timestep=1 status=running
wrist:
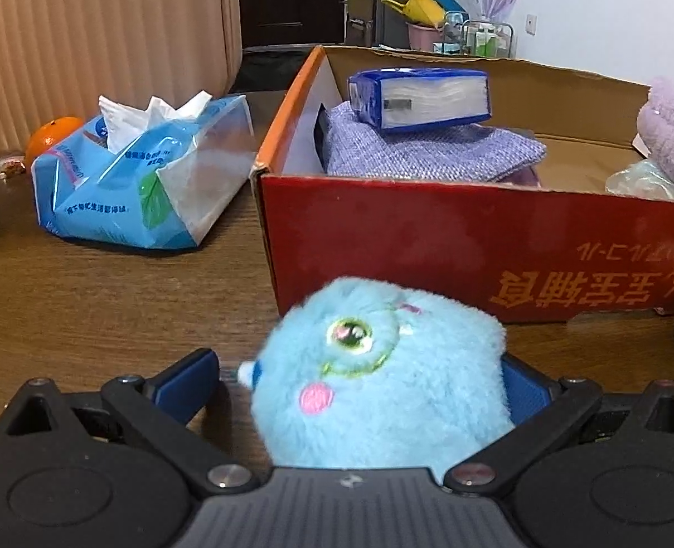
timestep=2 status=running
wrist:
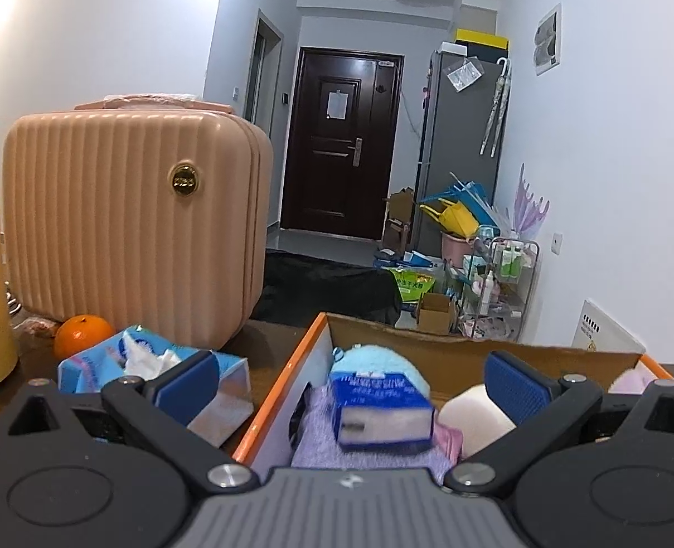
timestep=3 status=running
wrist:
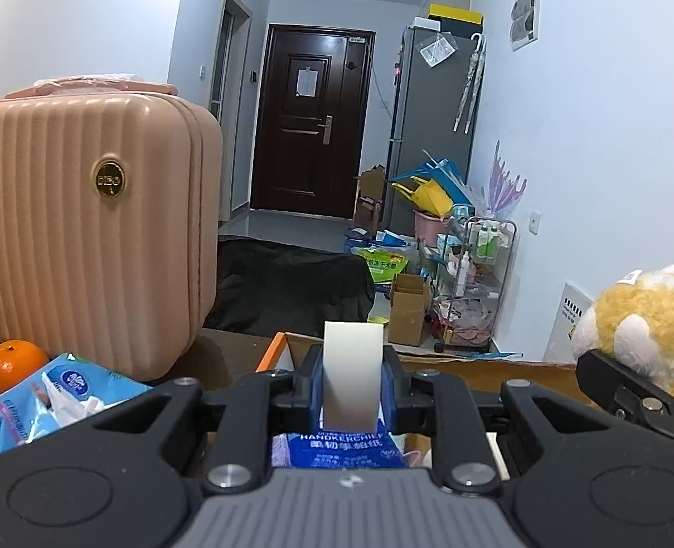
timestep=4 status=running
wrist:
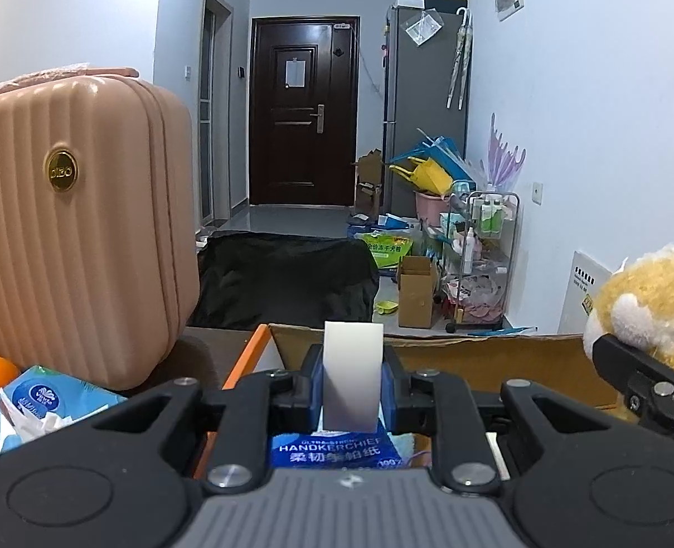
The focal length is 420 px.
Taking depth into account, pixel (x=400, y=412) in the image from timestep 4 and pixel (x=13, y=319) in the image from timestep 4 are 31 centimeters apart.
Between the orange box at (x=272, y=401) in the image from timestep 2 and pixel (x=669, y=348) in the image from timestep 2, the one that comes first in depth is the orange box at (x=272, y=401) in the image from timestep 2.
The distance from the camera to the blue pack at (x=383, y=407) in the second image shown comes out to 21 centimeters.
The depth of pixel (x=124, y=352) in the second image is 30 centimeters.
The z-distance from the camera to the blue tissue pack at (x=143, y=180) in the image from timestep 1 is 20 centimeters.
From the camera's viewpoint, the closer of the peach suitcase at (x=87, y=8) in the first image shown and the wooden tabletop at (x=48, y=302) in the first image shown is the wooden tabletop.
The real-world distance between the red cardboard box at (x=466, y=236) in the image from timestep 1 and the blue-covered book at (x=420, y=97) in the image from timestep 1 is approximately 7 centimeters.
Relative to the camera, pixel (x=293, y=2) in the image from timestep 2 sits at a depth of 377 centimeters.
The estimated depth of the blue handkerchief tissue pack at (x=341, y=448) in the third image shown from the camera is 19 centimeters.
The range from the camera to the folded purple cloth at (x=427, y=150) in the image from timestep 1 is 17 centimeters.
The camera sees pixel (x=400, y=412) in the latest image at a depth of 10 centimeters.
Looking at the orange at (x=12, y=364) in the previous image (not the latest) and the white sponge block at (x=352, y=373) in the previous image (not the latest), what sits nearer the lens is the white sponge block.
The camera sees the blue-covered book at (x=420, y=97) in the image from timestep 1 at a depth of 16 centimeters.
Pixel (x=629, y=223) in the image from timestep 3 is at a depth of 96 centimeters.
